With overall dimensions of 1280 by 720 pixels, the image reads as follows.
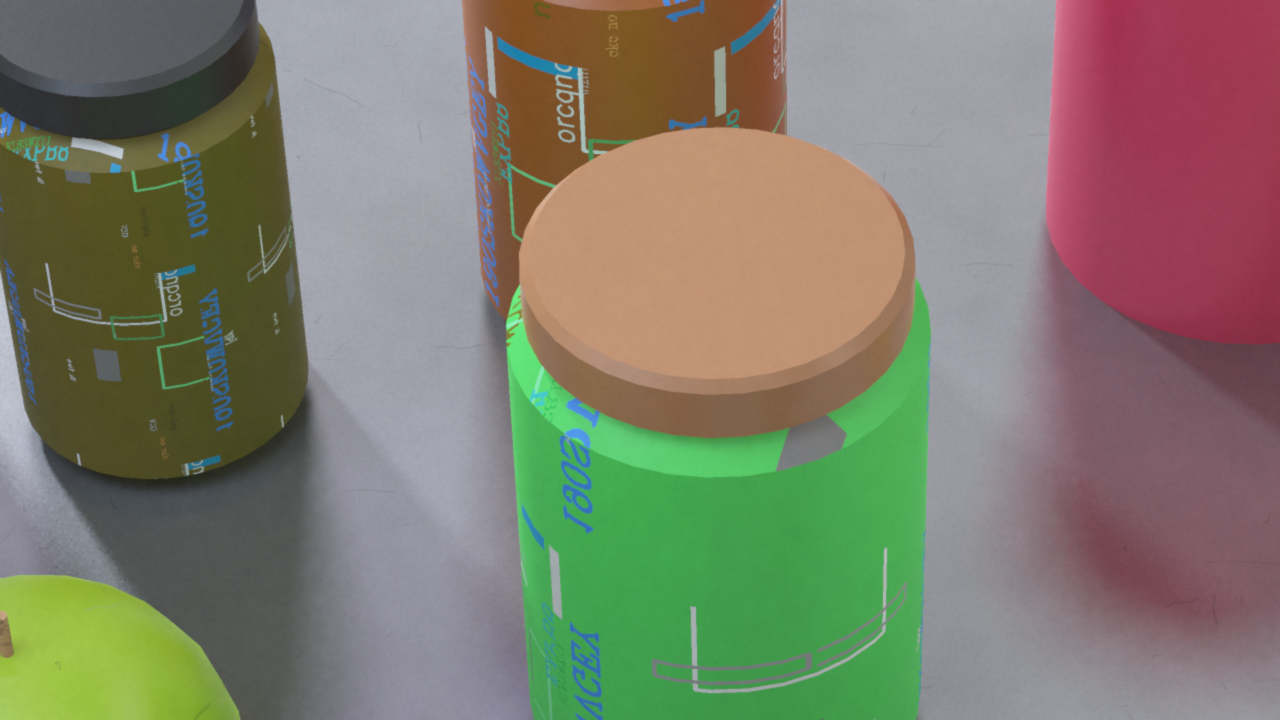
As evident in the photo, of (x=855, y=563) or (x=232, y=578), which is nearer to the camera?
(x=855, y=563)

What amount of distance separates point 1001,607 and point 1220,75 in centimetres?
12.3

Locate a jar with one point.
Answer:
[720, 436]

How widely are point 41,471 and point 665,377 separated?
0.712 feet

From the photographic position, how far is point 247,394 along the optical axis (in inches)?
36.23

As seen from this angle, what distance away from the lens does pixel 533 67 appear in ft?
2.941

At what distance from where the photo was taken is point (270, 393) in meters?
0.927

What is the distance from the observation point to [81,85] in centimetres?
85.5

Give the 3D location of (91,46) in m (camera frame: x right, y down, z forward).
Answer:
(-0.112, -0.064, 0.863)

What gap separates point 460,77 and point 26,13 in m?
0.181

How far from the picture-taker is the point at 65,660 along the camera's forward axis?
79.2 cm

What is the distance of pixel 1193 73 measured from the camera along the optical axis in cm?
90.8

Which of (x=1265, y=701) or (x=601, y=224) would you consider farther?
(x=1265, y=701)

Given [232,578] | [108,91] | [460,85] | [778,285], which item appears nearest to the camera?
[778,285]

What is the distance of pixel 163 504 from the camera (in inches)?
36.57

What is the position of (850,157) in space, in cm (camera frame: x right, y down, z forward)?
(5.0, -4.8, 100.7)

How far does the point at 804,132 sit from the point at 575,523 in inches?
9.19

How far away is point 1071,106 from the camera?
94.6cm
